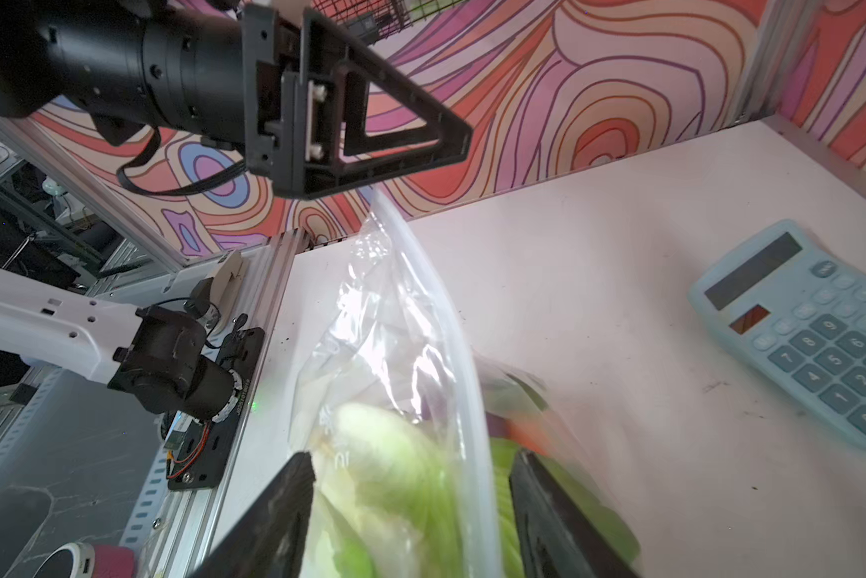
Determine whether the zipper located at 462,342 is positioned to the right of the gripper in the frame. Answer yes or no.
yes
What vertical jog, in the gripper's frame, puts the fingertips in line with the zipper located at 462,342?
0.9 in up
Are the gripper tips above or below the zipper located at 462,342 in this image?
below
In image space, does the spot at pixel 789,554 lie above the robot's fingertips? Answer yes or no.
no
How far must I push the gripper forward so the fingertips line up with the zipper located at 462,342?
1.0 in
